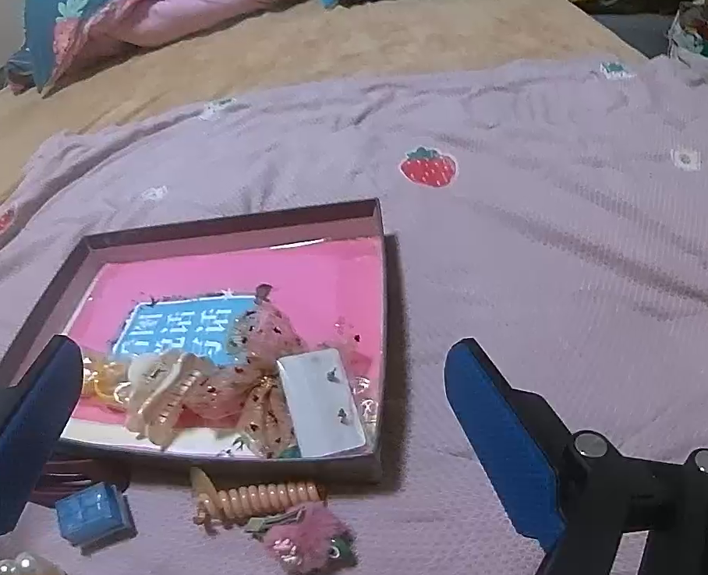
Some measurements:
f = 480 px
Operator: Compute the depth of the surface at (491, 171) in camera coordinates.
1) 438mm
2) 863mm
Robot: 1)
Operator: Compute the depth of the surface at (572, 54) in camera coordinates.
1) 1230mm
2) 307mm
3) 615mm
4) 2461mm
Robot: 3)
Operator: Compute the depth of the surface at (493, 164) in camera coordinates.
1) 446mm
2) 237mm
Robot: 1)
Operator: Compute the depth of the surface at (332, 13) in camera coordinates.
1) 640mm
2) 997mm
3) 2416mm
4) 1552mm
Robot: 2)
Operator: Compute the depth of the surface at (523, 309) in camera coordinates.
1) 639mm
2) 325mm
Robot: 2)
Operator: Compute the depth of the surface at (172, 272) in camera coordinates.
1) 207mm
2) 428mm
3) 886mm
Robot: 2)
